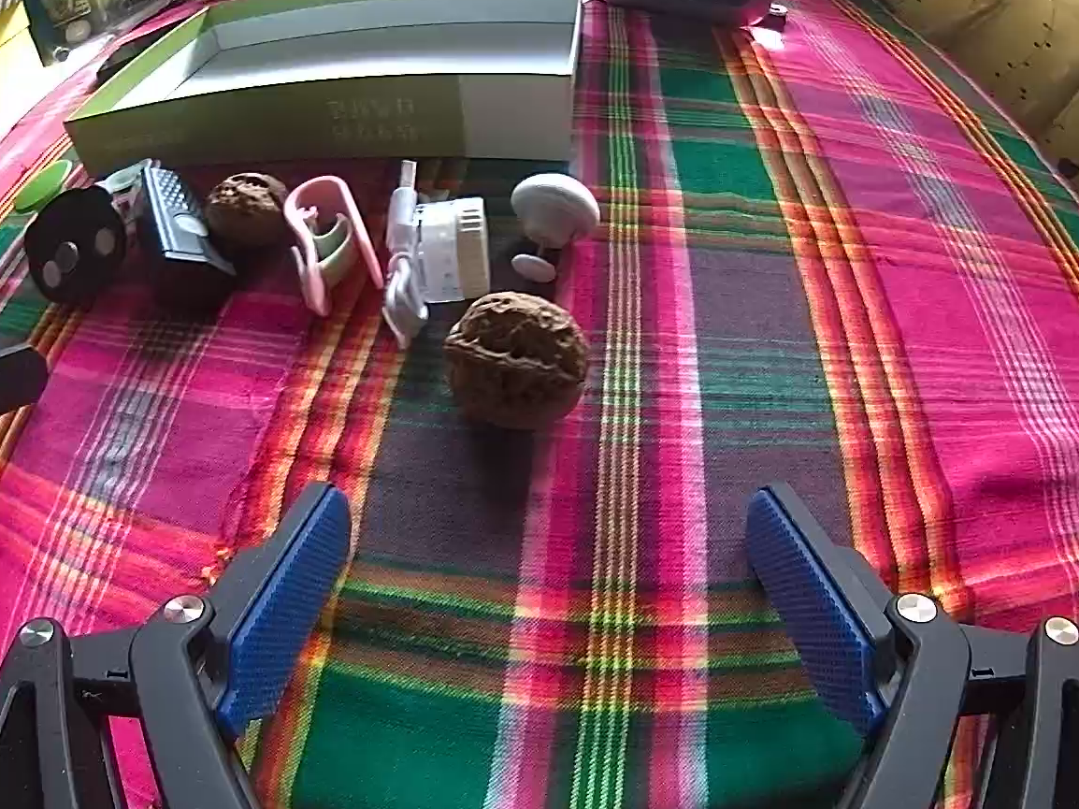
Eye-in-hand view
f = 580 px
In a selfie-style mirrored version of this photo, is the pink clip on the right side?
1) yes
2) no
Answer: 1
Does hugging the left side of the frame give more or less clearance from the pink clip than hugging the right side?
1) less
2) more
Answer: 1
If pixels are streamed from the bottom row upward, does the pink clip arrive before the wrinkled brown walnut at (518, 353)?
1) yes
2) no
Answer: 2
